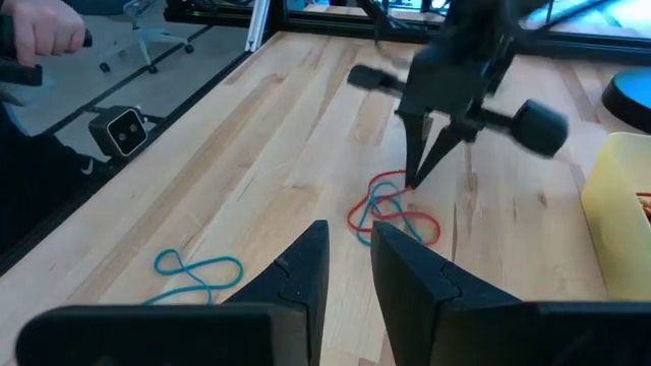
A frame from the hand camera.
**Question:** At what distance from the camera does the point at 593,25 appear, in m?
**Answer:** 0.629 meters.

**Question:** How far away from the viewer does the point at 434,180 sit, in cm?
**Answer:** The point at 434,180 sits about 35.4 centimeters away.

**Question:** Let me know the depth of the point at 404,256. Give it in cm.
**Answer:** The depth is 7.9 centimeters.

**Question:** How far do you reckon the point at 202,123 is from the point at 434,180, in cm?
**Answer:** My estimate is 30.4 centimeters.

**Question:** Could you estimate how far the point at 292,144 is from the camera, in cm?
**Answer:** Around 40.4 centimeters.

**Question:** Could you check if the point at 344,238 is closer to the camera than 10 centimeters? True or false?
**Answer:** false

